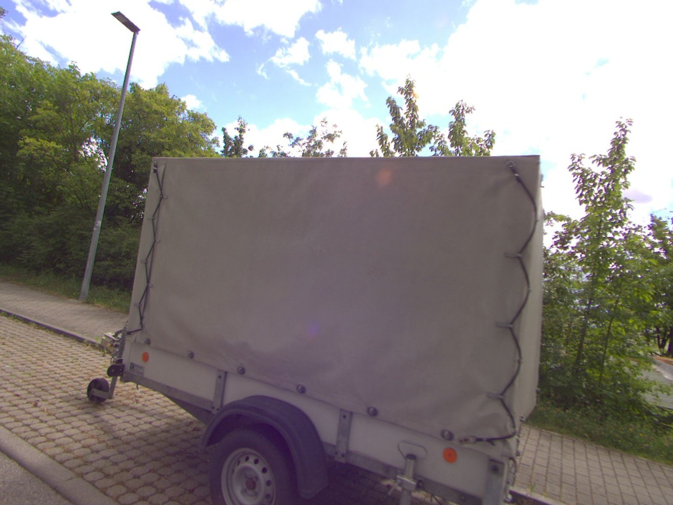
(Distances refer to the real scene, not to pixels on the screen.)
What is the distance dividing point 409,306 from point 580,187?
6.14m

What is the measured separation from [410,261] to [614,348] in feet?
21.9

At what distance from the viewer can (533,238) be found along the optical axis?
5.94ft

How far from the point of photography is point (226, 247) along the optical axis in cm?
260

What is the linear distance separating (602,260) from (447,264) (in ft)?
17.5

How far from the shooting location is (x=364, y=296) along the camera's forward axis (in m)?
2.10

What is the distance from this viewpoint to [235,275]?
2.53 meters

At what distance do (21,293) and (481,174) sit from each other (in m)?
10.1

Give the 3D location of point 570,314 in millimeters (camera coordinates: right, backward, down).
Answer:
(3530, -6290, 899)

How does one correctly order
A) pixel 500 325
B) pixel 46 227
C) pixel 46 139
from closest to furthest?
pixel 500 325
pixel 46 227
pixel 46 139

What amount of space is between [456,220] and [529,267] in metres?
0.38

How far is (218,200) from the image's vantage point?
2676 millimetres

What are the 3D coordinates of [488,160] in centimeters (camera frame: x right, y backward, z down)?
(71, -195, -41)

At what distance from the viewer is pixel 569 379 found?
5792mm

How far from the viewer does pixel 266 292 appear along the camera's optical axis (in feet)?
7.91

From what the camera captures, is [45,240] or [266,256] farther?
[45,240]

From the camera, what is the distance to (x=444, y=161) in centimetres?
203

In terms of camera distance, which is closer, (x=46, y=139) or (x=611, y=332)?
(x=611, y=332)

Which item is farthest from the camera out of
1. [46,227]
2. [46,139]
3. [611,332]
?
[46,139]

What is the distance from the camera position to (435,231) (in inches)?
78.6

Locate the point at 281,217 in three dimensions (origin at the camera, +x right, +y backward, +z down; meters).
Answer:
(-0.32, -2.42, -0.19)

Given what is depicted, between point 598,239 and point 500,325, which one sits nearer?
point 500,325

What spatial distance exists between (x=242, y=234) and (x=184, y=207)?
0.55 meters
